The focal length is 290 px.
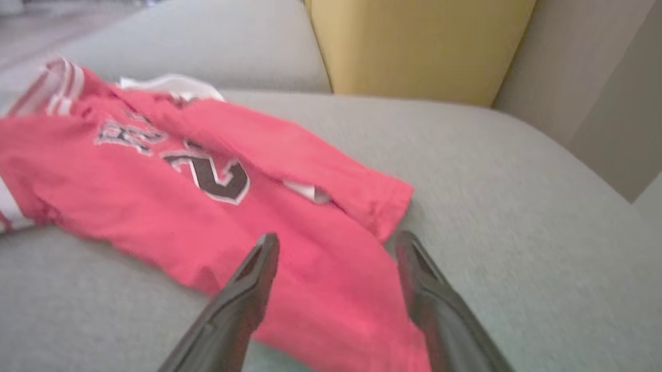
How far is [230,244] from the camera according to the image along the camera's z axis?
0.514 feet

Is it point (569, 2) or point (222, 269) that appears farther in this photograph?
point (569, 2)

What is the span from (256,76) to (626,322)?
0.597 m

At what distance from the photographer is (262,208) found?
20.2 centimetres

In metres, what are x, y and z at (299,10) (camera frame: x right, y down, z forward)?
(-0.115, -0.637, 1.134)

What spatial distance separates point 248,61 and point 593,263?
1.970 feet

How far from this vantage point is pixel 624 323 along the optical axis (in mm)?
172

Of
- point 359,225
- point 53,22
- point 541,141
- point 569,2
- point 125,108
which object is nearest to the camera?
point 359,225

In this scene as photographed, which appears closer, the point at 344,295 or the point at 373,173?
the point at 344,295

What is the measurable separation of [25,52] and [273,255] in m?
2.464

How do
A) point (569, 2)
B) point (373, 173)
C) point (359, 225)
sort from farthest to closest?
1. point (569, 2)
2. point (373, 173)
3. point (359, 225)

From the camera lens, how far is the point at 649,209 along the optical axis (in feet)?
1.744

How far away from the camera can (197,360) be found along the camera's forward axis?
5.9cm

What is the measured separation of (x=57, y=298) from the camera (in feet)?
0.488

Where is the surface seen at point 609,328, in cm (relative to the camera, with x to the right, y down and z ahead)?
(17.6, 8.9, 16.9)

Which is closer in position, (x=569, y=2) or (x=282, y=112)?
(x=282, y=112)

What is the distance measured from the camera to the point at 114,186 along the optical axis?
201 mm

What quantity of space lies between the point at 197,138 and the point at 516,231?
26.3cm

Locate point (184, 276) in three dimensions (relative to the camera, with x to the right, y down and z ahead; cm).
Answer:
(-8.1, 5.0, 15.9)

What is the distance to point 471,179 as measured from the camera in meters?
0.274

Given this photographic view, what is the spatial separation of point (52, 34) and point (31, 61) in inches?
24.06

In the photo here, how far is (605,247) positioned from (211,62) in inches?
24.79

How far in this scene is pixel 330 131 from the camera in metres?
0.316
